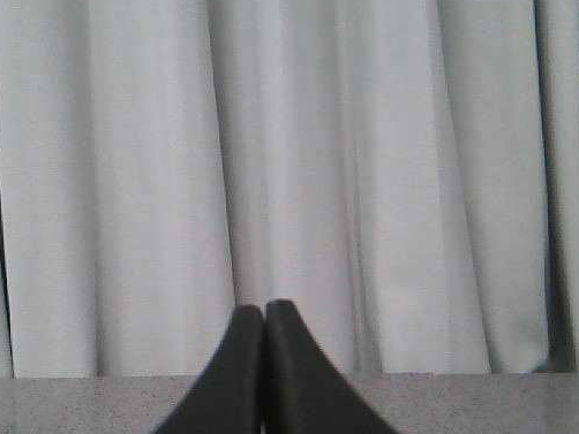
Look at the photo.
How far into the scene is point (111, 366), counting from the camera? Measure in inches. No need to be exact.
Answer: 28 in.
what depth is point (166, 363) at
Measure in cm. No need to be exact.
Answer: 68 cm.
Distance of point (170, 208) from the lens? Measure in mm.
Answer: 651 mm.
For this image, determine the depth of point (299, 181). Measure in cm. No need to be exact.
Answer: 65 cm.
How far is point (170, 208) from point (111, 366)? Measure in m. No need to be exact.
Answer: 0.22 m.
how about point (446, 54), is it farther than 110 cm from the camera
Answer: No.
